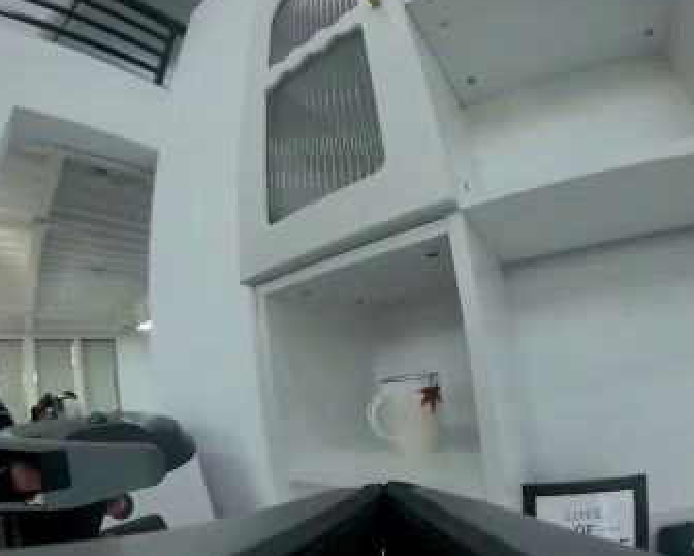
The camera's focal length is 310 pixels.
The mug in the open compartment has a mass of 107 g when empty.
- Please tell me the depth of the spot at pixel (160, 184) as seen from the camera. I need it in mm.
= 1465
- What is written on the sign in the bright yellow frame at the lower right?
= The frame is black; the legible words include "LOVE" and "OF".
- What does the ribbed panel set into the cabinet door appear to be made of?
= The ribbed panel appears to be made of textured glass.
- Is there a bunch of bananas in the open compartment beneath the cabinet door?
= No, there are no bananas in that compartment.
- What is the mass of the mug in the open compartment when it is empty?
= The empty mug has a mass of 107 g.
